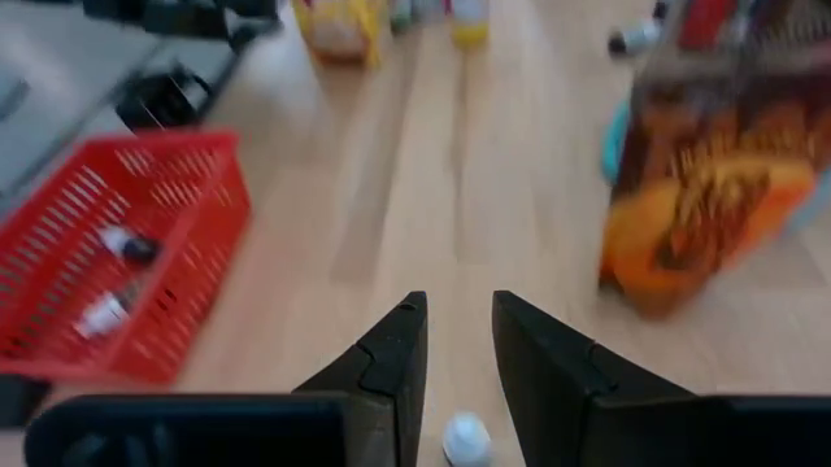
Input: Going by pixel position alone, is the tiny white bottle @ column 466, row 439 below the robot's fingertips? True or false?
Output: true
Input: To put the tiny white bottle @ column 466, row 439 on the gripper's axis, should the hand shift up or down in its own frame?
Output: down
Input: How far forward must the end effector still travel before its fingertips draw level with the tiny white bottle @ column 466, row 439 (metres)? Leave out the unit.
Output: 0.018
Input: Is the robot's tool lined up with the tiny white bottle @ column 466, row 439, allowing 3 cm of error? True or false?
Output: false
